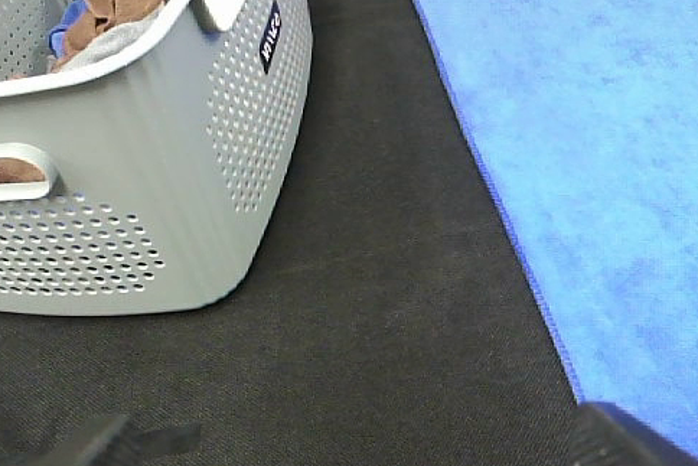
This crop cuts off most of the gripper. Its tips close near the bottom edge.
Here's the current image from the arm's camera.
### Approach-axis distance from fingertips to the towel at pixel x=639, y=157, please.
about 38.0cm

### lateral delta fingertips to the towel at pixel x=639, y=157
right 20.5cm

